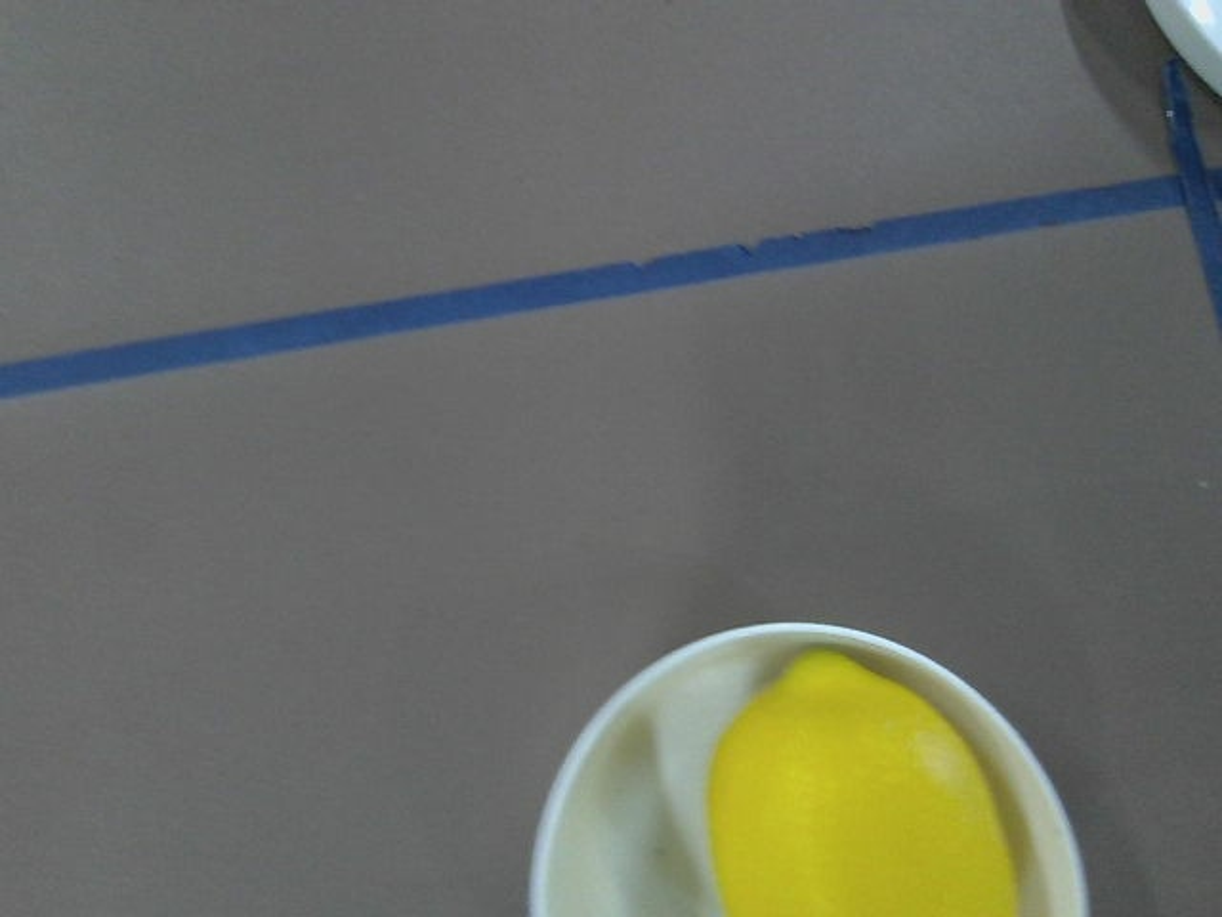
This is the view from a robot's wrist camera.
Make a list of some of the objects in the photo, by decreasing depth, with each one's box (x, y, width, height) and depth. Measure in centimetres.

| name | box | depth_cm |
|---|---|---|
| blue tape | [1163, 59, 59, 270] | 25.8 |
| blue tape | [0, 178, 1182, 221] | 25.5 |

